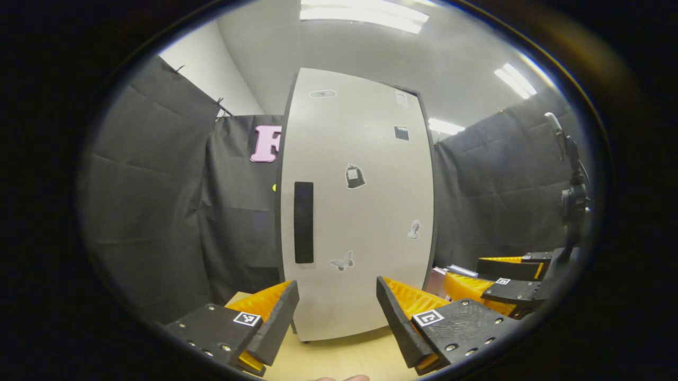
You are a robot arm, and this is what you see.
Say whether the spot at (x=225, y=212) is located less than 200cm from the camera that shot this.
Yes
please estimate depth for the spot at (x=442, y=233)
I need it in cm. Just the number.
86.9
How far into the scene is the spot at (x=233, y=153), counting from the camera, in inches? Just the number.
38.9
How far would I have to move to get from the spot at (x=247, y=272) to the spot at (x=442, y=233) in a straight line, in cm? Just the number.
124.3
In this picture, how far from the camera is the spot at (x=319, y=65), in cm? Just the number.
149.0
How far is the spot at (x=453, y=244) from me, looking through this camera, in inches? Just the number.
31.8
